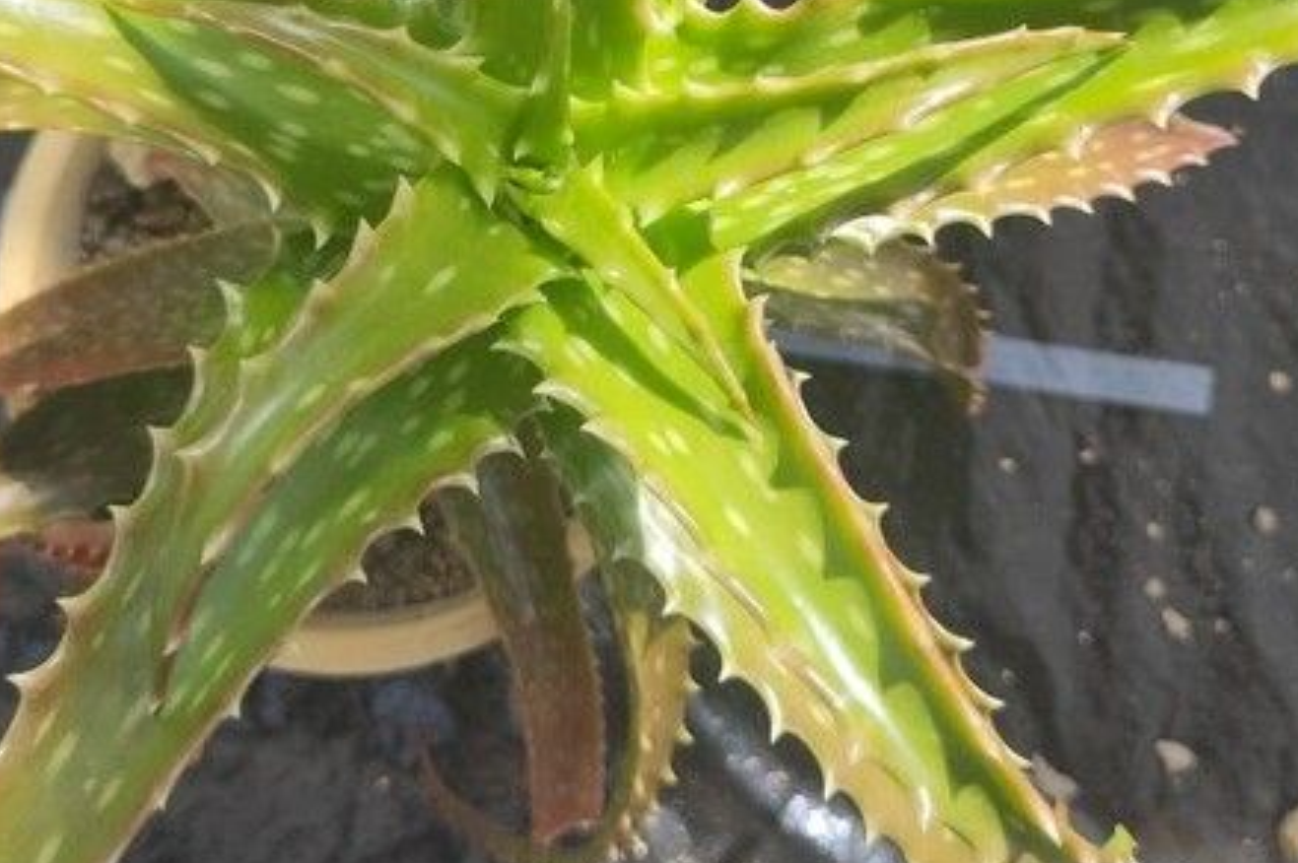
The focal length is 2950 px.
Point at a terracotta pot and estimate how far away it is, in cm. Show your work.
Position in the image: (335, 619)
Edges: (16, 175), (418, 666)
Span in the image = sqrt((418 - 16)^2 + (666 - 175)^2) = 635 px
Actual span: about 17.2 cm
Depth = focal length * actual span / span in the image = 2950 * 17.2 / 635 = 79.9 cm
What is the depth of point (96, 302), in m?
0.658
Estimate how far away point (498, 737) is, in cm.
89.1
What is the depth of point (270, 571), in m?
0.568
